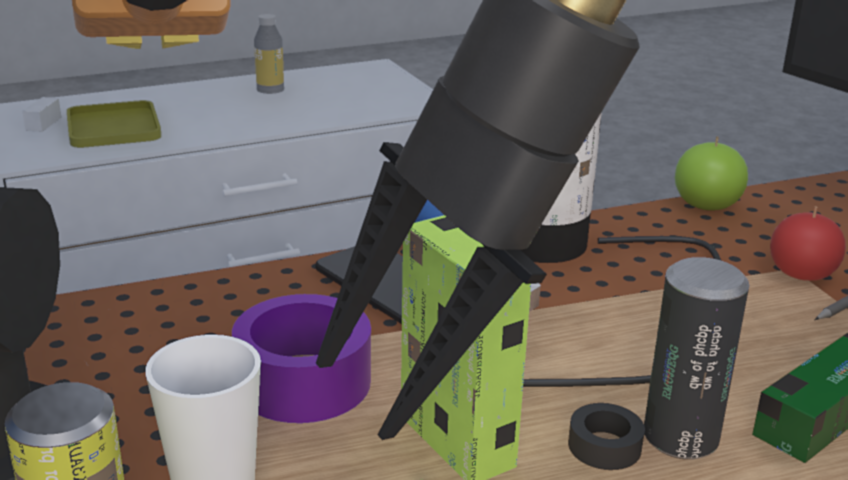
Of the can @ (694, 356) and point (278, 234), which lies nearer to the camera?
the can @ (694, 356)
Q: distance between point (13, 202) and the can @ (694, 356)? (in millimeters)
429 mm
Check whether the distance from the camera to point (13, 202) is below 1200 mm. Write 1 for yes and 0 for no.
1
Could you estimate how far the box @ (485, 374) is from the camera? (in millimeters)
638 mm
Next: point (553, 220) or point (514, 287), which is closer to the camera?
point (514, 287)
